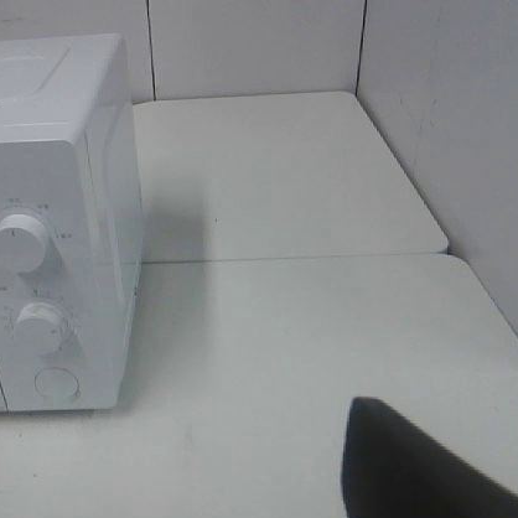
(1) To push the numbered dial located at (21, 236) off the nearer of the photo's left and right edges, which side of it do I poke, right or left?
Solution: right
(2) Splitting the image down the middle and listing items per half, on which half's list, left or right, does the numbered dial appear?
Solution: left
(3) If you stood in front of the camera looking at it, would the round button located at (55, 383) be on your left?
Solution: no
